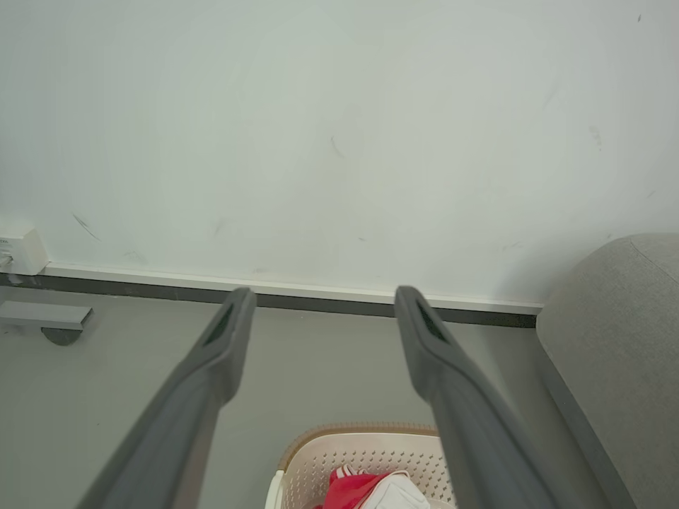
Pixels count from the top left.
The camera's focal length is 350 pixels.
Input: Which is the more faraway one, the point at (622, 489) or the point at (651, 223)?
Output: The point at (651, 223)
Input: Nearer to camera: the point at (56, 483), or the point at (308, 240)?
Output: The point at (56, 483)
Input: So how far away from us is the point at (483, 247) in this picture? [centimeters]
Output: 71.4 centimeters
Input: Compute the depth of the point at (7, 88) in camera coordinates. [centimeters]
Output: 51.1 centimeters
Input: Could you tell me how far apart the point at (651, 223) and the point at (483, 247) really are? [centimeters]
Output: 32.4 centimeters
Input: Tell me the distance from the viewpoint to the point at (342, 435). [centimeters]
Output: 41.2 centimeters
